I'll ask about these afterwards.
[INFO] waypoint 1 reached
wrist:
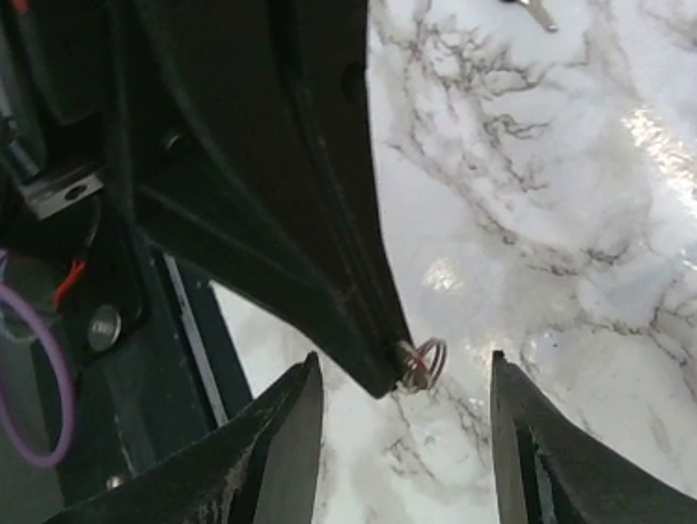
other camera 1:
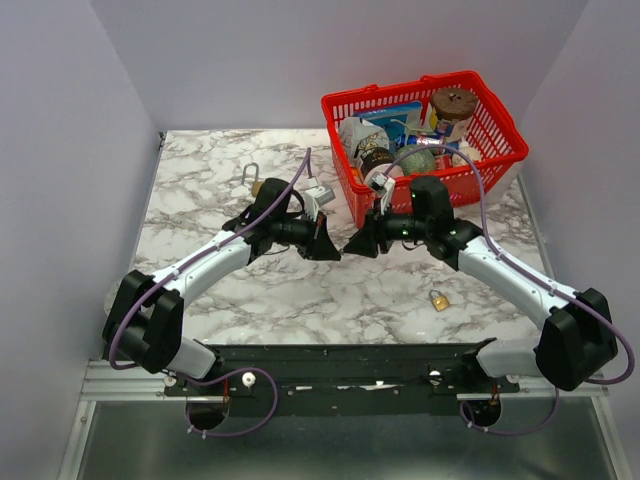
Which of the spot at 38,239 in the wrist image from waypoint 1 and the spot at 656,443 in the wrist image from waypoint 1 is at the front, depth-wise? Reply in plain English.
Should be the spot at 656,443 in the wrist image from waypoint 1.
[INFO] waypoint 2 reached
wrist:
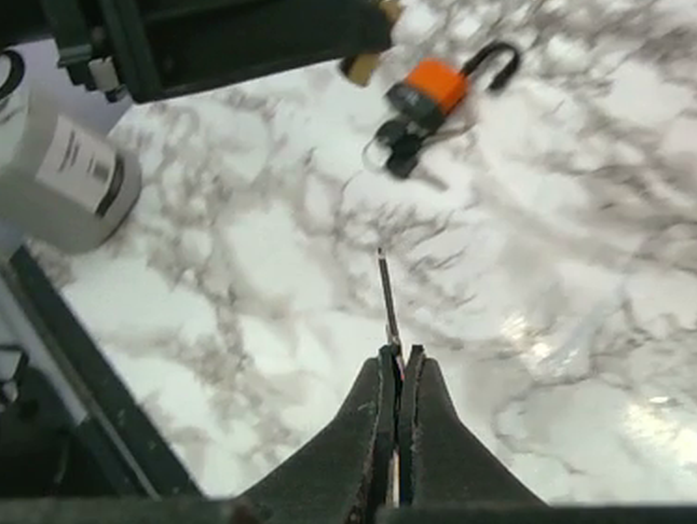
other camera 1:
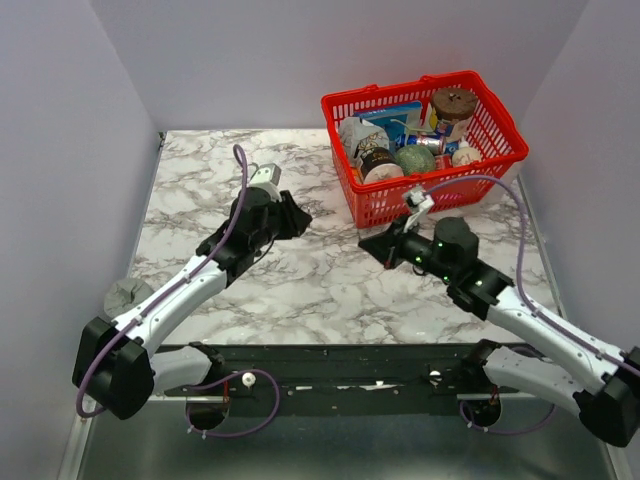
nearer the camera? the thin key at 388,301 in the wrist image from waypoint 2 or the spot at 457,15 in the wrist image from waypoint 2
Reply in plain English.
The thin key at 388,301 in the wrist image from waypoint 2.
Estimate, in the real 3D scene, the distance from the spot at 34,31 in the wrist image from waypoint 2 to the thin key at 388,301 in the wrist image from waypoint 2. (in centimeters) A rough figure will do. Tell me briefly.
About 25 centimeters, straight-line.
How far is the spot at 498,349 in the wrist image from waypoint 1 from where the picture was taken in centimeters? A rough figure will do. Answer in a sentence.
The depth is 34 centimeters.
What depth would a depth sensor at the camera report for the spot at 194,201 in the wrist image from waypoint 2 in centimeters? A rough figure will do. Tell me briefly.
Somewhere near 61 centimeters.
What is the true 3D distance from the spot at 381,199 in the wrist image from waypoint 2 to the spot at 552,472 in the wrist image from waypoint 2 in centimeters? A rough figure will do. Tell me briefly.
22 centimeters or so.
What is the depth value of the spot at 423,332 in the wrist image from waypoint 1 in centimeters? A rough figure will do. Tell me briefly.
About 37 centimeters from the camera.
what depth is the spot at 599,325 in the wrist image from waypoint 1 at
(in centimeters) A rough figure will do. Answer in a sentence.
It's about 32 centimeters away.
